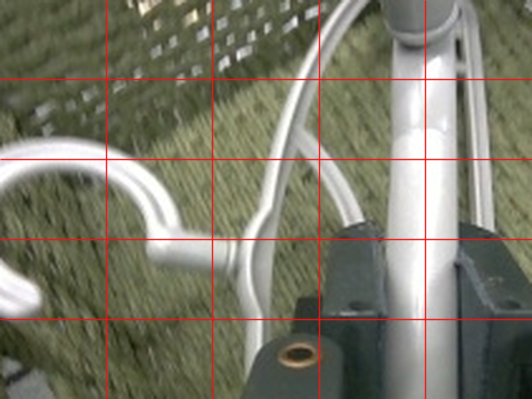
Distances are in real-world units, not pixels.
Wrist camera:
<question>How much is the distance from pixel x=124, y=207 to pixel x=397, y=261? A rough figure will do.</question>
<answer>8 in.</answer>
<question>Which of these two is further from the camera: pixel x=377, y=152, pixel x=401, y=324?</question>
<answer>Pixel x=377, y=152.</answer>
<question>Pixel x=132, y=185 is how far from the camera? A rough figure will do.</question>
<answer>7 in.</answer>
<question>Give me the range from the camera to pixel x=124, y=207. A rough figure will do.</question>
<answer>11 in.</answer>
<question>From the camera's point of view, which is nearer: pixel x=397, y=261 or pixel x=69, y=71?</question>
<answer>Pixel x=397, y=261.</answer>
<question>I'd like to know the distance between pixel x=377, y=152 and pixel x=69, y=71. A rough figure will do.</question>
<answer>6 in.</answer>
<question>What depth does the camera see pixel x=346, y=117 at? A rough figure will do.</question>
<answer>11 in.</answer>
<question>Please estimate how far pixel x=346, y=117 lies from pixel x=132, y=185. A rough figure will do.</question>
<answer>5 in.</answer>
